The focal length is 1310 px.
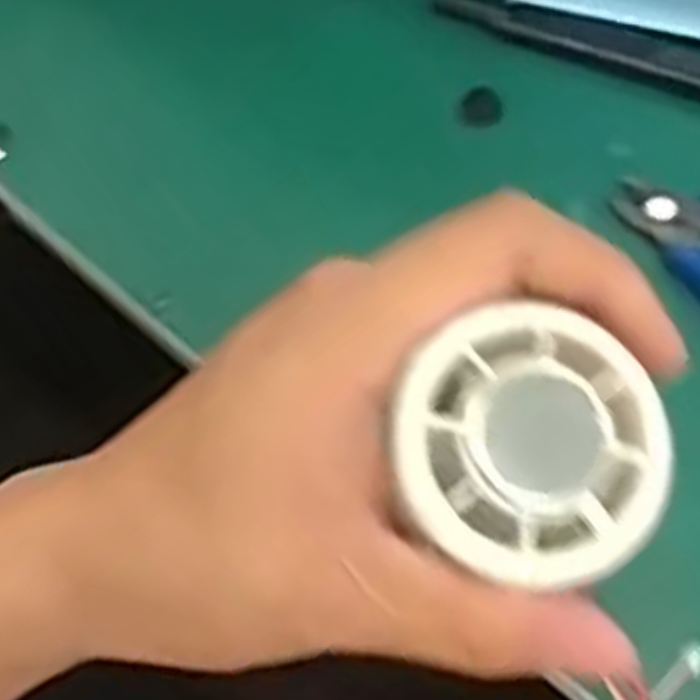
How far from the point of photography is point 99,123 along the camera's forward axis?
19.48 inches

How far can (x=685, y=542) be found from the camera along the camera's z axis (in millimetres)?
372

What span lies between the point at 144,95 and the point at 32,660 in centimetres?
24.4

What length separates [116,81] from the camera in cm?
49.0

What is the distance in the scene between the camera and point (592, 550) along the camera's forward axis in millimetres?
263

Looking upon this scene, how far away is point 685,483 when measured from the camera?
1.235 ft

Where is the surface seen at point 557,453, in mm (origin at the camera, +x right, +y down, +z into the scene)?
(42, 21, 265)

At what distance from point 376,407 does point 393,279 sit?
2.8 centimetres

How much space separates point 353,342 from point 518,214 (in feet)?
0.14

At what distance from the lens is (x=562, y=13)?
425 mm

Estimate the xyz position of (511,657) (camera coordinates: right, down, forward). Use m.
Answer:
(0.033, 0.062, 0.267)

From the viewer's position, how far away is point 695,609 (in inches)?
14.39

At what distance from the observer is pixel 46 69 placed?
0.48m

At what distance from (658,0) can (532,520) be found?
225mm

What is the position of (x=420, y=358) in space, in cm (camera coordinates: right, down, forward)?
(1.5, 0.2, 26.9)

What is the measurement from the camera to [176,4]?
0.48m
